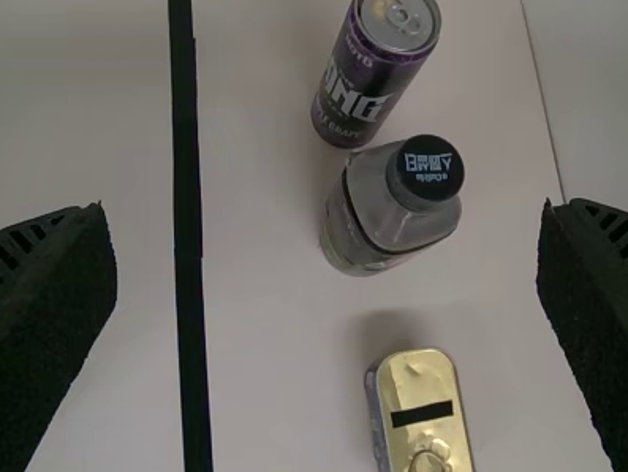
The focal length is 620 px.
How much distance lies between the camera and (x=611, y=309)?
77mm

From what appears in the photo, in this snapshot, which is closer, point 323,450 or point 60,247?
point 60,247

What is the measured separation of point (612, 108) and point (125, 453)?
42.3 centimetres

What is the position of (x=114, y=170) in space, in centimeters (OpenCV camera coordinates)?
(-14.4, -4.8, 46.2)

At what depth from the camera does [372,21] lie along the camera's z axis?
1.169ft

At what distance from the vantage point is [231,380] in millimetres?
443

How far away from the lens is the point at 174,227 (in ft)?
1.509

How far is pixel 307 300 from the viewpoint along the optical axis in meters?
0.464

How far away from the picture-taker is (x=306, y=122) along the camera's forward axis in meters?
0.495

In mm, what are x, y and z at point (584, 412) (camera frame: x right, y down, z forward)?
(211, 138, 479)

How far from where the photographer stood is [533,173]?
1.703ft

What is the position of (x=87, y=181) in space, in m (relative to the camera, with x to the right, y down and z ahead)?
(-0.161, -0.040, 0.458)

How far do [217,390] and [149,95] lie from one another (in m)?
0.223

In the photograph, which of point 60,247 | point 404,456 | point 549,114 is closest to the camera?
point 60,247

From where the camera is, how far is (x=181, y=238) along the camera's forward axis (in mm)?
459

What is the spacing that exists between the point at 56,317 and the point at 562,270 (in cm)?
7.6

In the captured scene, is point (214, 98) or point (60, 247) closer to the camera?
point (60, 247)

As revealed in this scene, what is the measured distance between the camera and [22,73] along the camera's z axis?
46.8 cm

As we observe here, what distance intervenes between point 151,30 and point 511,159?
1.033 feet

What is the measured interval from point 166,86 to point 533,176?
0.311 m

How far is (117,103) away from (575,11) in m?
0.374

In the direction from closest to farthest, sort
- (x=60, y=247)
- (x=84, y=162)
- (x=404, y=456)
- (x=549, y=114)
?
(x=60, y=247) → (x=404, y=456) → (x=84, y=162) → (x=549, y=114)

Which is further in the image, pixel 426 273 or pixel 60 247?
pixel 426 273
